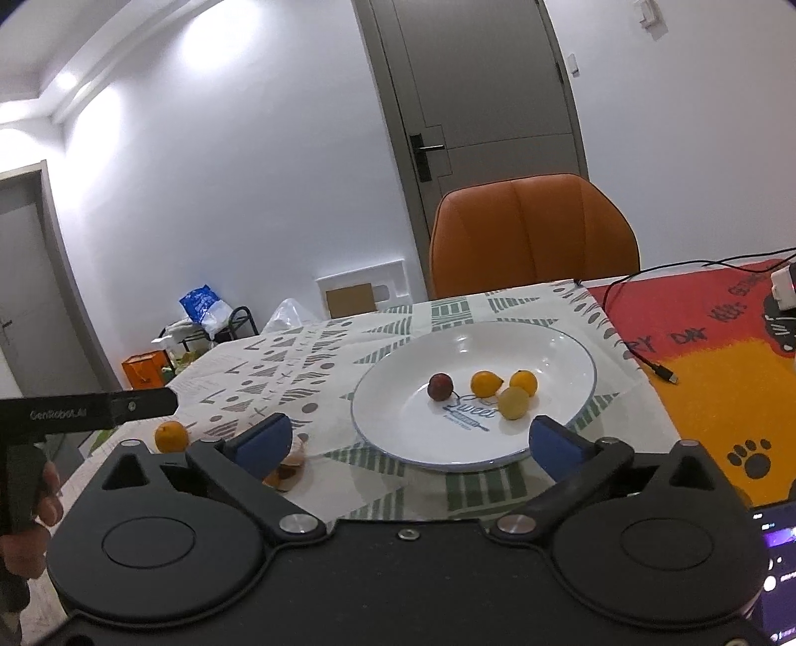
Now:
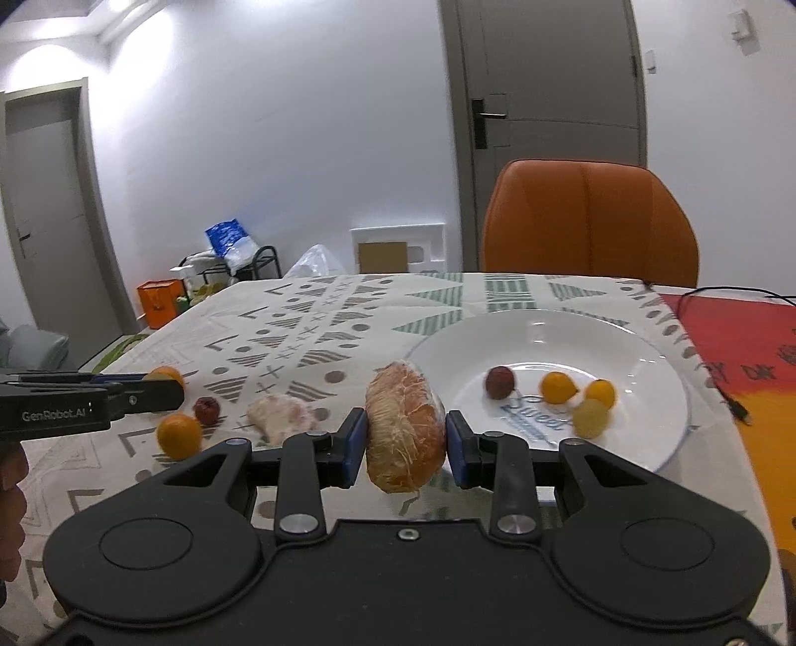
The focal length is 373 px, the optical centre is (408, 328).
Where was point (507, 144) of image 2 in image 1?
[449, 173]
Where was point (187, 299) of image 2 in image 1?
[172, 369]
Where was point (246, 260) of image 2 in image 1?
[222, 323]
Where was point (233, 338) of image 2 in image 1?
[222, 391]
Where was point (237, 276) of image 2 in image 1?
[216, 340]
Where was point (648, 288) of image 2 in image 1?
[578, 285]
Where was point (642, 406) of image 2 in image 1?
[560, 385]
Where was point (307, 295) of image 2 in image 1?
[281, 347]
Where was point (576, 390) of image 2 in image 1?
[501, 383]
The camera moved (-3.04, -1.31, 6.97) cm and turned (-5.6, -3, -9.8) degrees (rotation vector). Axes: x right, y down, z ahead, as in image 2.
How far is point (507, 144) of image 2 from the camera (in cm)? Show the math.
Same point in image 1: (449, 173)
Lens distortion: too large to triangulate
Estimated depth ≈ 144.4 cm
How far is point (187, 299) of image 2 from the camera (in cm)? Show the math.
Same point in image 1: (172, 369)
Lens distortion: too large to triangulate
Estimated depth ≈ 200.2 cm
